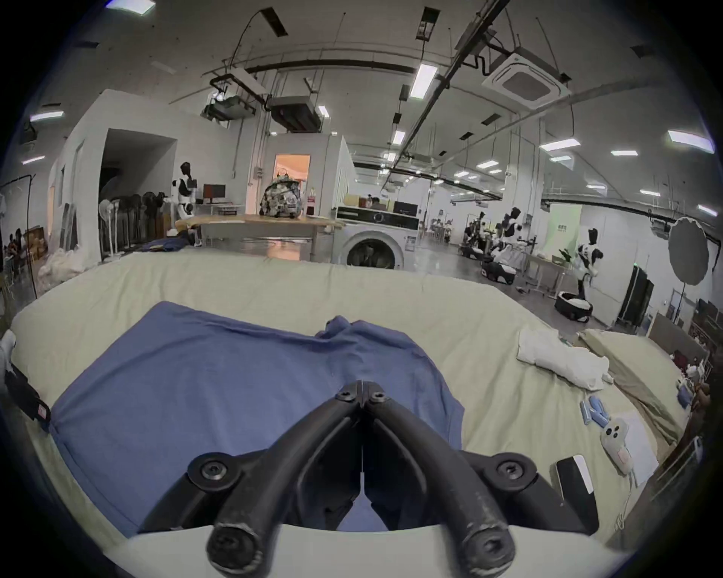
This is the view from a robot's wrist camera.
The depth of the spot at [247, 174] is 4.9m.
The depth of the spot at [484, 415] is 0.3m.
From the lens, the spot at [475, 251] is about 6.0m away.
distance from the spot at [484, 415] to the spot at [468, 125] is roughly 9.3m
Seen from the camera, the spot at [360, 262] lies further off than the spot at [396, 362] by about 1.2m.
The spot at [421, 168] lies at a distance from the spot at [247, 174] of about 6.0m.
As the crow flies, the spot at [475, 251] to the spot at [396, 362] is 6.7m.
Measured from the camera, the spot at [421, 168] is 7.1m away.
